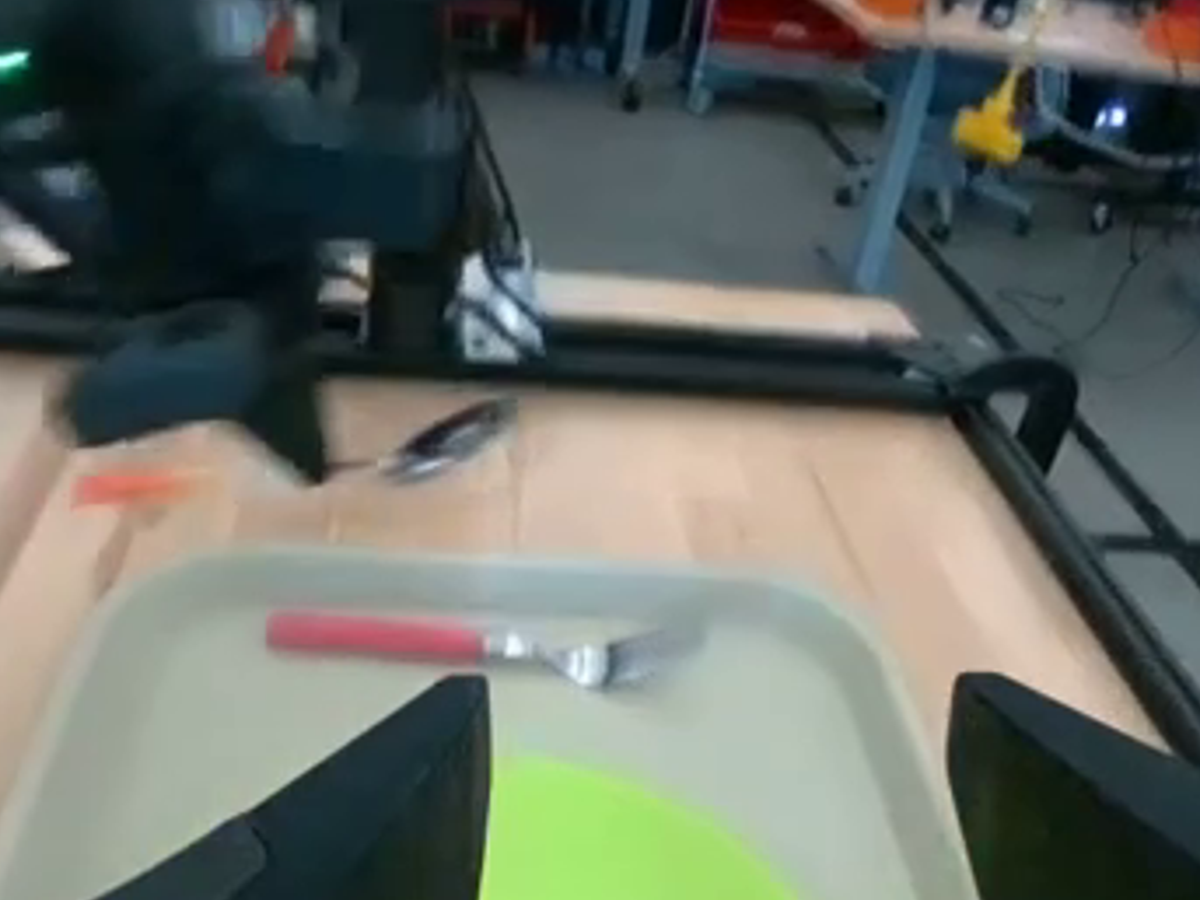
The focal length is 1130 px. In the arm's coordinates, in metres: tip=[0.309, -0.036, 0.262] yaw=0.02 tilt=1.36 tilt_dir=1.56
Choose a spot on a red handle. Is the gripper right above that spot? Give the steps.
Red handle: pixel (302, 628)
Going straight down, the gripper lands: below the image
Offset right in the image ≈ -0.116 m
Offset up in the image ≈ 0.308 m
Image right, in the arm's axes = (cos(yaw), sin(yaw)) = (cos(0.02), sin(0.02)) = (1.000, 0.020)
Image up, in the arm's axes = (-sin(yaw), cos(yaw)) = (-0.020, 1.000)
Move = offset right × image right + offset up × image up = -0.116 × (1.000, 0.020) + 0.308 × (-0.020, 1.000) = (-0.122, 0.306) m
New position = tip + move = (0.309, -0.036) + (-0.122, 0.306) = (0.187, 0.270) m
Distance to move = √((-0.122)² + 0.306²) = 0.329 m
Lined up (within 0.02 m)? 0.329 ≥ 0.02, so no
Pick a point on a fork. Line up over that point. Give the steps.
Fork: pixel (606, 663)
Going straight down, the gripper lands: below the image
Offset right in the image ≈ 0.019 m
Offset up in the image ≈ 0.312 m
Image right, in the arm's axes = (cos(yaw), sin(yaw)) = (cos(0.02), sin(0.02)) = (1.000, 0.020)
Image up, in the arm's axes = (-sin(yaw), cos(yaw)) = (-0.020, 1.000)
Move = offset right × image right + offset up × image up = 0.019 × (1.000, 0.020) + 0.312 × (-0.020, 1.000) = (0.013, 0.312) m
New position = tip + move = (0.309, -0.036) + (0.013, 0.312) = (0.322, 0.276) m
Distance to move = √(0.013² + 0.312²) = 0.312 m
Lined up before the move (within 0.02 m)? 0.312 ≥ 0.02, so no
